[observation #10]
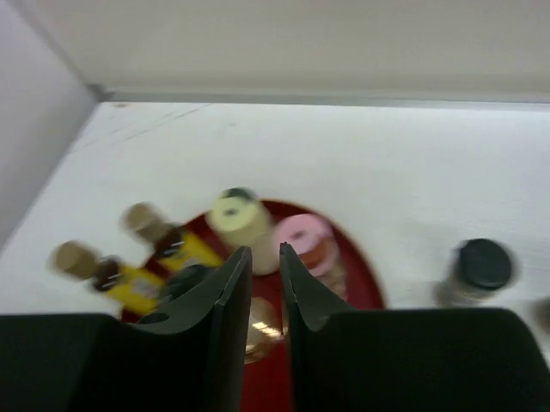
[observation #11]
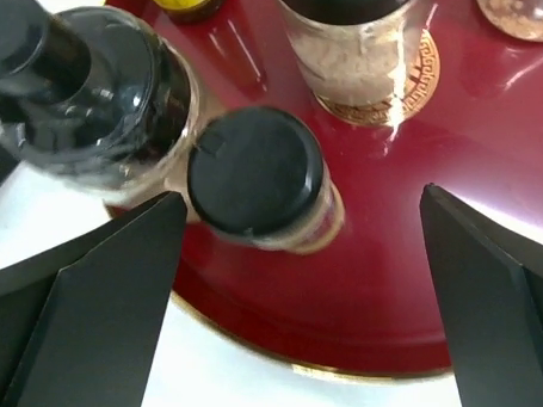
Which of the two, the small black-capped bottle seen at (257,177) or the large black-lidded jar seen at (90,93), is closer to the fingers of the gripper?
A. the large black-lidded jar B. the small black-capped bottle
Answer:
B
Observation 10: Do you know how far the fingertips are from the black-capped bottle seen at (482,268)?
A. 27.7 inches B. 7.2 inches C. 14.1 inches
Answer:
B
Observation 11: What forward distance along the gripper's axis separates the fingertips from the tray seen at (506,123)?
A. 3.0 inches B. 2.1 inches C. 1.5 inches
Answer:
A
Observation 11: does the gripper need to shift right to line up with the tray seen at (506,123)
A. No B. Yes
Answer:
B
